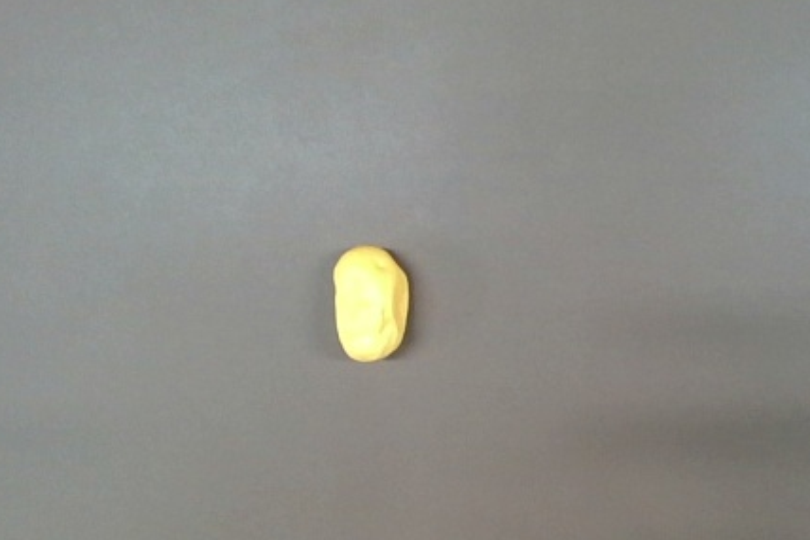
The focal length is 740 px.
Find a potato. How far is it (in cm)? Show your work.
Location: (371, 304)
Edge pixels: (371, 247), (371, 362)
Size in the image = 362 - 247 = 115 px
Physical size: about 9.2 cm
Distance = focal length * physical size / size in the image = 740 * 9.2 / 115 = 59.2 cm
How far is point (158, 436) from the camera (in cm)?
66.4
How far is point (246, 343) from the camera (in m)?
0.644
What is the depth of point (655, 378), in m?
0.633
